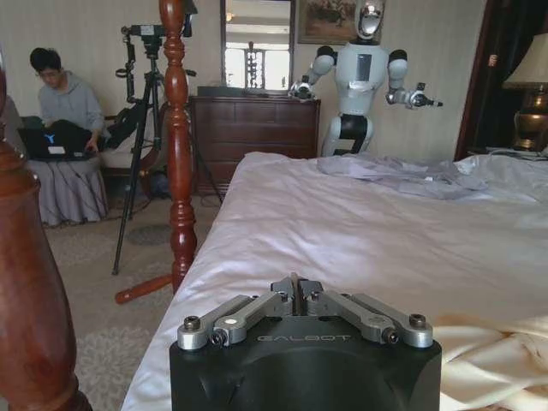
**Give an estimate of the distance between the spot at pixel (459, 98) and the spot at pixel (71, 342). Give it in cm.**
Approximately 395.3 centimeters.

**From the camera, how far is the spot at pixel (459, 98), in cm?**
Approximately 346.8 centimeters.

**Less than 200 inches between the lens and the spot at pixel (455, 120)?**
Yep.

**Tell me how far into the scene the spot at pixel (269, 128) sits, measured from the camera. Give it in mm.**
Approximately 3098 millimeters.

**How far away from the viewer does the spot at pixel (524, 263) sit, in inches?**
Approximately 26.9 inches.

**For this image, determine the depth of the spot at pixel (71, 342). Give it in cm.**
Approximately 44.2 centimeters.

